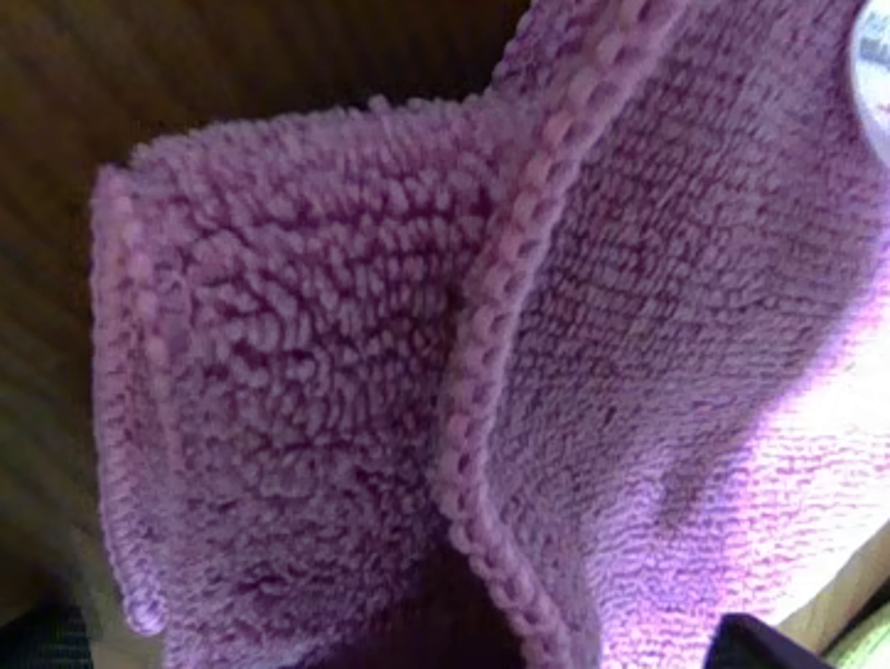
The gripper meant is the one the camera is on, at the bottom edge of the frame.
Measured in the wrist cam image, the cloth at column 556, row 345's vertical distance from the end effector's aim line is 4 cm up.
In this image, the depth of the cloth at column 556, row 345 is roughly 7 cm.
